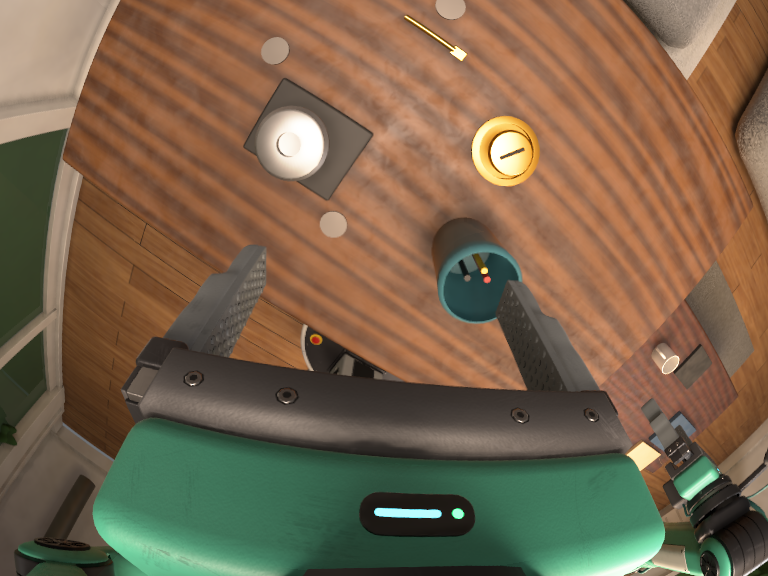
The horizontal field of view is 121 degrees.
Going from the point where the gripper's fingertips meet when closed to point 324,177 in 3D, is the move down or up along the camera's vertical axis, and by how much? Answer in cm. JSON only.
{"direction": "up", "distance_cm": 18.0}

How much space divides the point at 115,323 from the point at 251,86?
1882 millimetres

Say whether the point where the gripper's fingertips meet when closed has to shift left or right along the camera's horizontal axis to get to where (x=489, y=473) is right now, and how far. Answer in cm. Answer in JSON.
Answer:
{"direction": "right", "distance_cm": 1.8}

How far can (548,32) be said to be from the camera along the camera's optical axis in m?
0.457

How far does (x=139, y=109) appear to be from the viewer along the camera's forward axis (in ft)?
1.722

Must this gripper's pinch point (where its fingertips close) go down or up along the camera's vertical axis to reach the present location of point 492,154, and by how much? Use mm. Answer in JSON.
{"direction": "up", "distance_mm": 206}

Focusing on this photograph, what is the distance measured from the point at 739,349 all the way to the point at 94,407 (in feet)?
15.886

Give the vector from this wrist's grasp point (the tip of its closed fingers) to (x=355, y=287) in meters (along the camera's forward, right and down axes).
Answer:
(0.520, -0.055, 0.002)

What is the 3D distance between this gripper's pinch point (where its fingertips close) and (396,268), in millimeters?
502

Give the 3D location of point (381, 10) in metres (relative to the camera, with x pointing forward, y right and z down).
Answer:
(0.459, -0.004, -0.438)

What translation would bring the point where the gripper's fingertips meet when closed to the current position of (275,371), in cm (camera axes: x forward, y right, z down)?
(-9.0, -2.5, 2.1)

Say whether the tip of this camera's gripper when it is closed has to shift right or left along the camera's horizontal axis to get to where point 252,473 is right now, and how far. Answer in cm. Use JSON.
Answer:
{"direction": "left", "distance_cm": 2.3}

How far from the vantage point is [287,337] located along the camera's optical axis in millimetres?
1698

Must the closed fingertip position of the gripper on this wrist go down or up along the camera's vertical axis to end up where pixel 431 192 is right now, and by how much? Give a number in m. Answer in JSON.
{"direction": "up", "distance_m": 0.158}

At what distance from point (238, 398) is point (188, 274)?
1743 mm

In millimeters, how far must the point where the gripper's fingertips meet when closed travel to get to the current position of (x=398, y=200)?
466

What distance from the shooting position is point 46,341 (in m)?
1.671

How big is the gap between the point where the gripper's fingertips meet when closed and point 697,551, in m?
0.462

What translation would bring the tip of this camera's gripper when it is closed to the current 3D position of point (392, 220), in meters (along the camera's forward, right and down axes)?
(0.459, 0.013, -0.114)

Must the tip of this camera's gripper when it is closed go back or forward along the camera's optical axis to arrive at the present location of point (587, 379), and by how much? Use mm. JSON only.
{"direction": "back", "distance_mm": 58}
